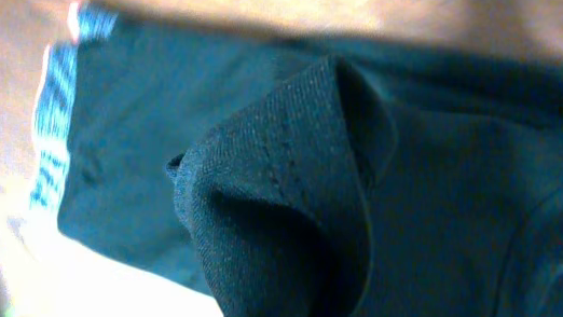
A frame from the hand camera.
Figure out whether point (158, 262) or point (492, 202) is nearer the camera. Point (492, 202).
I want to know how far point (255, 247) is from point (492, 202). Report lengths in centimetres. 16.3 cm.
Can you estimate how far point (339, 42) is from point (228, 160)? Report lengths in centimetres. 15.5 cm.
Quick one: depth of point (255, 247)? Report lengths in centimetres. 8.7 cm.
